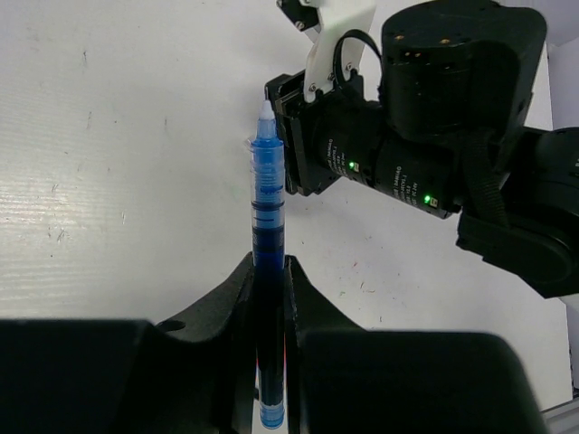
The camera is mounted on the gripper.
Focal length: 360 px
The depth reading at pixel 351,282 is 42.5cm.
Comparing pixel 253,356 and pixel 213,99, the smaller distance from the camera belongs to pixel 253,356.
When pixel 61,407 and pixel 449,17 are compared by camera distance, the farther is pixel 449,17.
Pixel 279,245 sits 10.7cm from the camera.
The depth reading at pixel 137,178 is 32.1cm.
